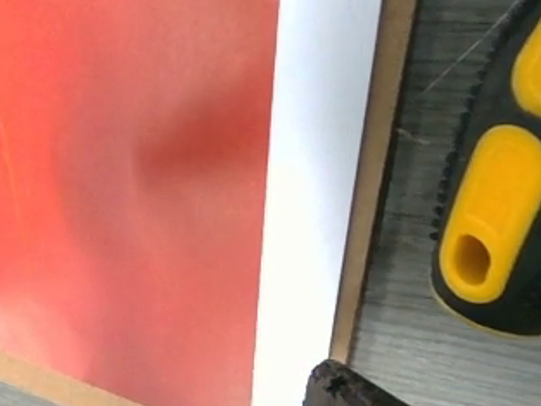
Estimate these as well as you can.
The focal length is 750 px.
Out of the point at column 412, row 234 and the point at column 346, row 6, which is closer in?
point at column 346, row 6
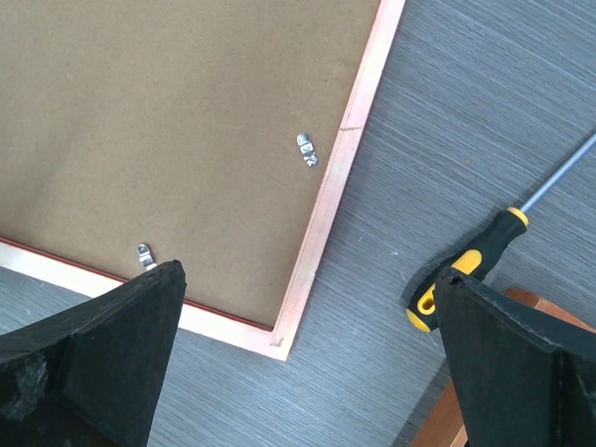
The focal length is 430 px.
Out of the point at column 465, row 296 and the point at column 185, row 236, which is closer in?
point at column 465, row 296
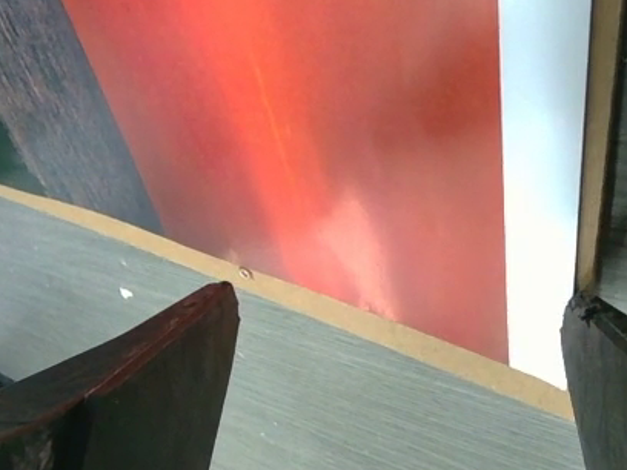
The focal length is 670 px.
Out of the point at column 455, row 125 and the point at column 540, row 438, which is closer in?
point at column 455, row 125
